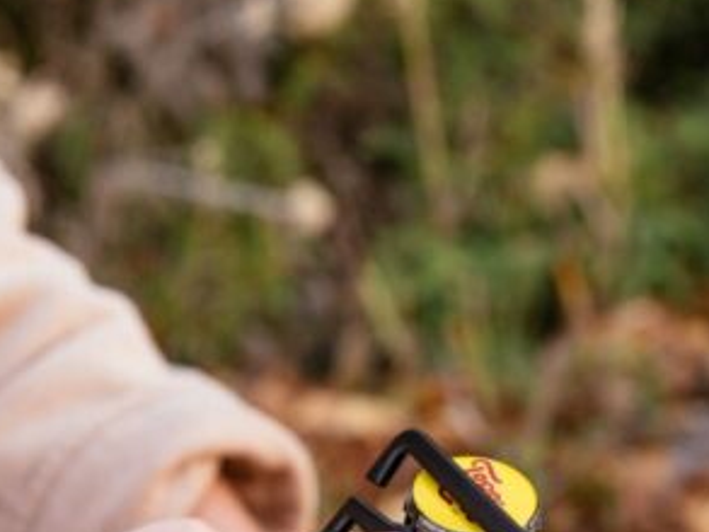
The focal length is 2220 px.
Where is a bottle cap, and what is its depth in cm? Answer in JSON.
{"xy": [456, 523], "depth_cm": 50.8}
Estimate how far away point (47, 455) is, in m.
0.662
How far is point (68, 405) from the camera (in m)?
0.671
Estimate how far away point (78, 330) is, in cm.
68.7
